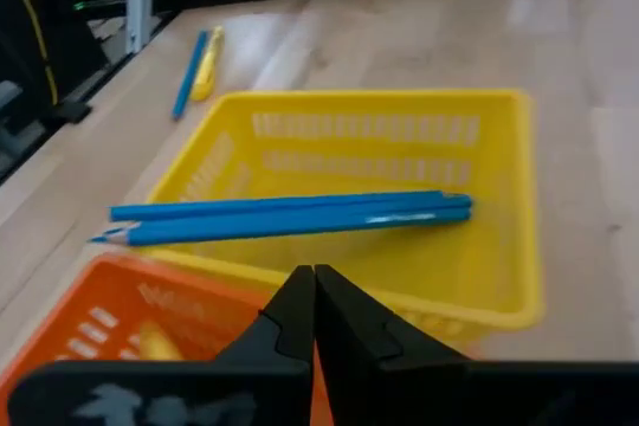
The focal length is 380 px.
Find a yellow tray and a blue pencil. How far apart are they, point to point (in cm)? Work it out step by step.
Yellow tray: at (281, 143), depth: about 22.3 cm
Blue pencil: at (423, 199), depth: about 18.5 cm
Difference in the image plane: about 7.6 cm
Depth difference = 22.3 - 18.5 = 3.8 cm
Distance = sqrt(difference in the image plane^2 + depth difference^2) = sqrt(7.6^2 + 3.8^2) = 8.5 cm
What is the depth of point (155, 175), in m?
0.280
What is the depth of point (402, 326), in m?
0.069
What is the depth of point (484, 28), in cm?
30.2
